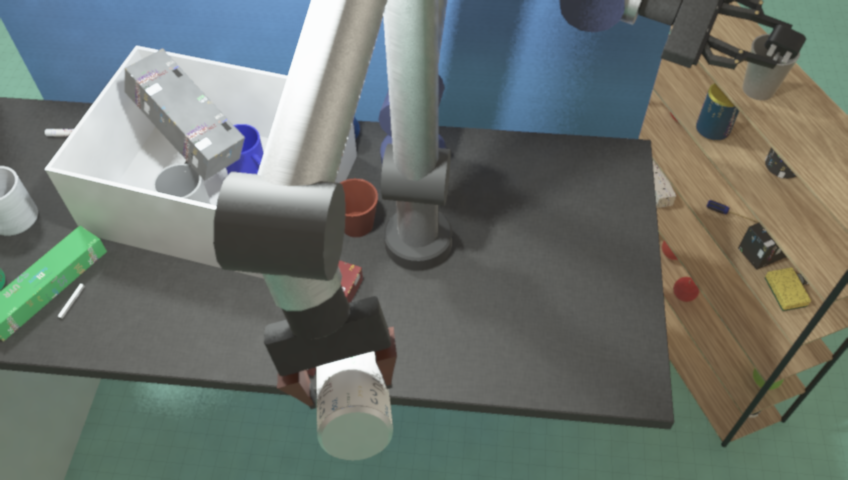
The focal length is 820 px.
1. Among the can located at 353,408 and the box located at 183,114, which one is larger lengthwise?
That's the box.
2. Does the can located at 353,408 stretch wider than 0.037 m? Reply YES or NO.
YES
3. How wide is the box located at 183,114, so I know how far to open the claw?
About 0.09 m, judging by the image.
